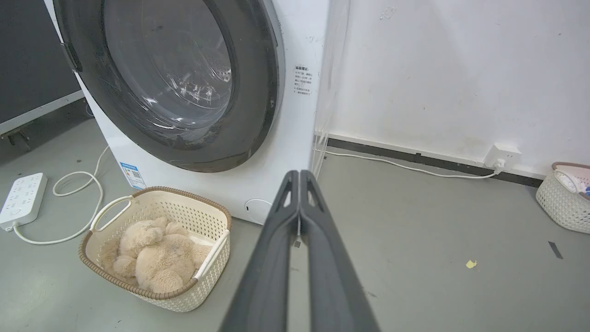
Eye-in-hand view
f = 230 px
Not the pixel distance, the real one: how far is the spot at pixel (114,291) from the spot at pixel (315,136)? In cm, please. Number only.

61.0

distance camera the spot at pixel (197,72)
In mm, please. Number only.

486

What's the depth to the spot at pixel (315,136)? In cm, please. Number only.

47.1

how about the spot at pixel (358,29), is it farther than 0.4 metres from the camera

yes

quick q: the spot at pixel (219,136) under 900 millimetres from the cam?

yes

